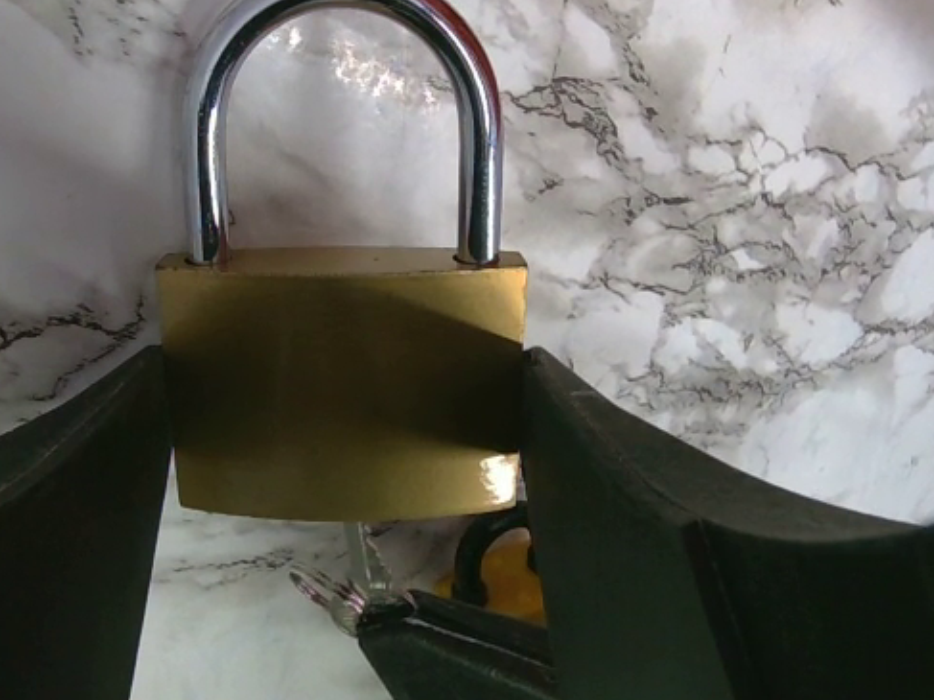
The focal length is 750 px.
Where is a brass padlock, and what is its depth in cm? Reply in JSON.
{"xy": [346, 376], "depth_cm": 13.4}
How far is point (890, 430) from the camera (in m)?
0.39
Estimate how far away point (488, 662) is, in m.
0.16
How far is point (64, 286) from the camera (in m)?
0.14
